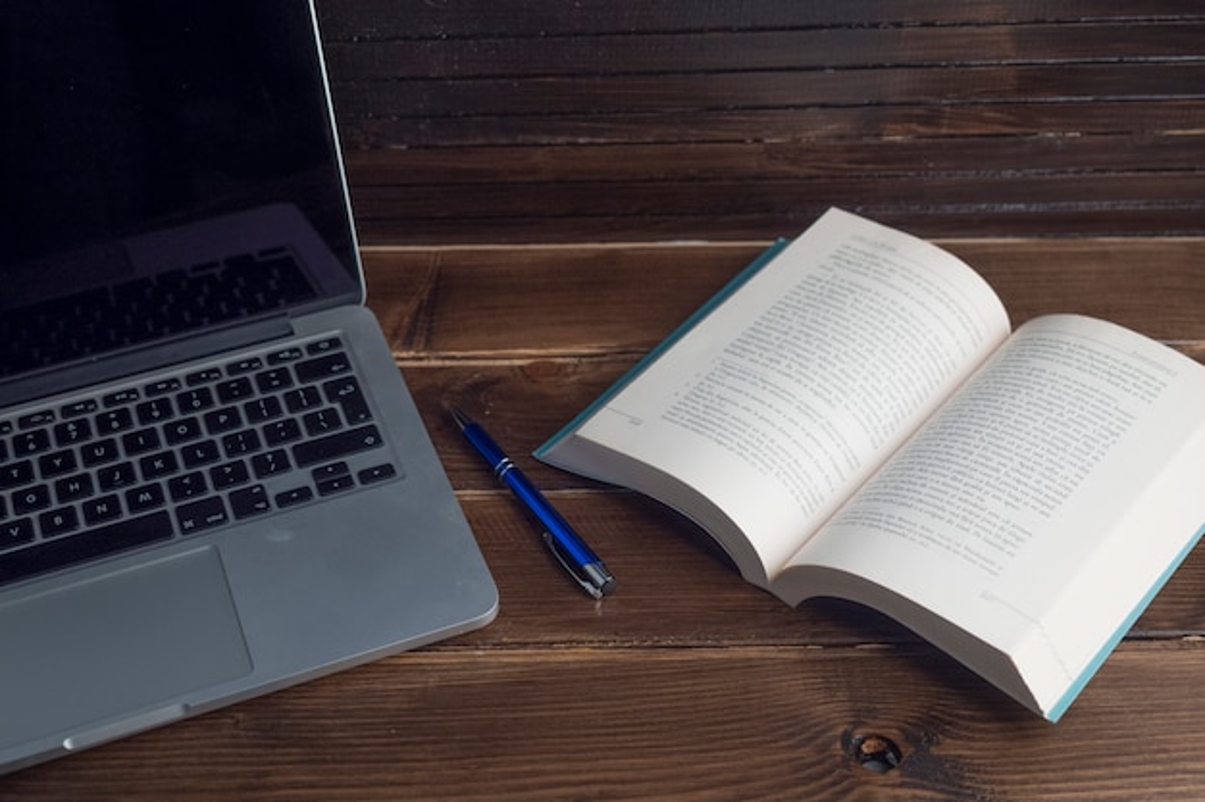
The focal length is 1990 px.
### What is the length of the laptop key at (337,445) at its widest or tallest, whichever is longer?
4.3 centimeters.

